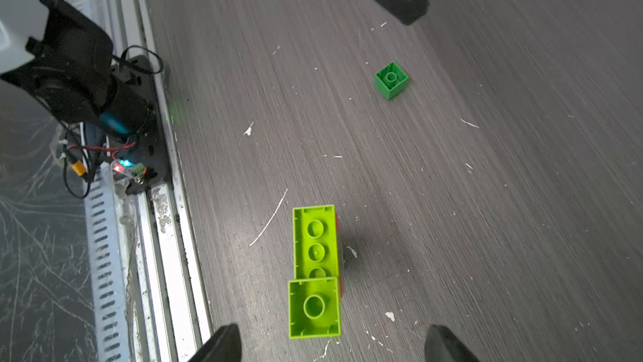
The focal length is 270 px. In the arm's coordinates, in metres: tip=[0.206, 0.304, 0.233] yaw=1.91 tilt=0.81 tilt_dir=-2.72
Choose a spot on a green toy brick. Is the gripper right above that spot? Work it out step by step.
Green toy brick: at (316, 313)
Spot straight below the gripper: (355, 303)
Offset right in the picture ≈ -0.021 m
Offset up in the picture ≈ 0.002 m
Picture right, in the arm's axes = (cos(yaw), sin(yaw)) = (cos(1.91), sin(1.91)) = (-0.333, 0.943)
Picture up, in the arm's axes = (-sin(yaw), cos(yaw)) = (-0.943, -0.333)
Move = offset right · picture right + offset up · picture up = -0.021 · (-0.333, 0.943) + 0.002 · (-0.943, -0.333) = (0.005, -0.020) m
New position = tip + move = (0.206, 0.304) + (0.005, -0.020) = (0.211, 0.284) m
Length of the move = √(0.005² + (-0.020)²) = 0.021 m
Lined up (within 0.02 m)? 0.021 ≥ 0.02, so no
